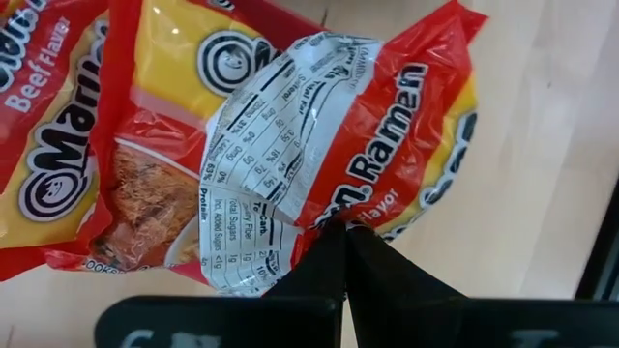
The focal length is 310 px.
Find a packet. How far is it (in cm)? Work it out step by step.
Position in the image: (338, 138)
Endpoints: (199, 200), (473, 85)
Span in the image = sqrt((473 - 199)^2 + (200 - 85)^2) = 297 px
Physical span ≈ 9.2 cm
Distance = focal length * physical span / span in the image = 310 * 9.2 / 297 = 9.6 cm
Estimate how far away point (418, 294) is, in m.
0.06
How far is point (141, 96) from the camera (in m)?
0.10
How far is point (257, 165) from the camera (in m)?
0.09
